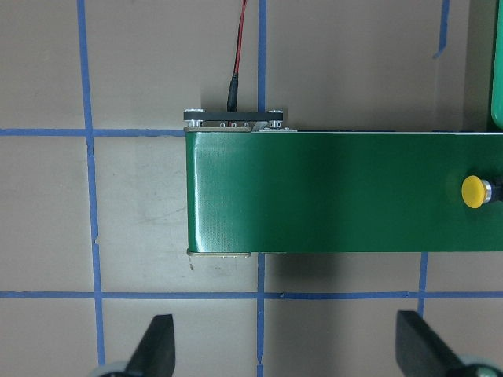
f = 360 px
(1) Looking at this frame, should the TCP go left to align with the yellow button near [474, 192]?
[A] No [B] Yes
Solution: [A] No
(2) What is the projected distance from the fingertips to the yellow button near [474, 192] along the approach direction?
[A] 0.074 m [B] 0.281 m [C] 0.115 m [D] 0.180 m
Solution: [B] 0.281 m
